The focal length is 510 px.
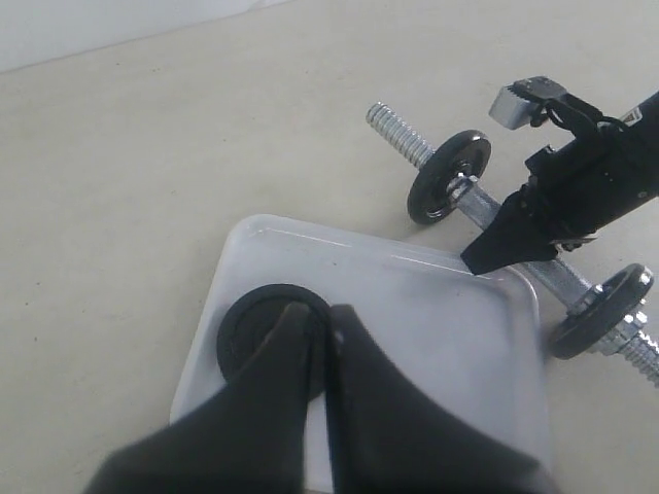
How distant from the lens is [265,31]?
592 millimetres

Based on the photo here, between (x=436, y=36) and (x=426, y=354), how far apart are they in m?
0.408

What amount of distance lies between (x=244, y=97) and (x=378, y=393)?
493mm

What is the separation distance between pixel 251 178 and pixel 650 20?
0.616 m

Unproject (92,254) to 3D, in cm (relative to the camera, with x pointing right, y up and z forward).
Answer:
(-19.1, -2.5, 41.4)

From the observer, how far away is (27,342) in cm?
37.0

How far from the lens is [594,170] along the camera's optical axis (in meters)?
0.318

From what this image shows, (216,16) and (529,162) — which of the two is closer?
(529,162)

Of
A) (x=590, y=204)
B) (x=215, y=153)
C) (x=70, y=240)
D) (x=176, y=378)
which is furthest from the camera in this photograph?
(x=215, y=153)

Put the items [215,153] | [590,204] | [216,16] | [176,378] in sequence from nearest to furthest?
[590,204], [176,378], [215,153], [216,16]

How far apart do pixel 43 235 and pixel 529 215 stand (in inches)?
14.84

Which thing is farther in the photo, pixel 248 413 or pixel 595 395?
pixel 595 395

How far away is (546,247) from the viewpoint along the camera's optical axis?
351 millimetres

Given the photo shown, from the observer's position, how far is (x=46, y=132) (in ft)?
1.556

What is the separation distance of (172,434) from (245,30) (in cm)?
58.6

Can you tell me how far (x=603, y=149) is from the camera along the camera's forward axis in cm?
31.1

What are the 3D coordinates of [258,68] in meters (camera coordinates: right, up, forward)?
(-0.075, 0.171, 0.558)

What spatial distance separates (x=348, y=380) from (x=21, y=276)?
1.308ft

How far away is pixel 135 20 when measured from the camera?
1.700 feet

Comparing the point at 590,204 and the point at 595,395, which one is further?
the point at 595,395

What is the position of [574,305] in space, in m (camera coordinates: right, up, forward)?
(0.169, -0.056, 0.350)

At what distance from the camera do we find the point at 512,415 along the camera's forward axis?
38.4 cm

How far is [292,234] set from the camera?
0.446 metres
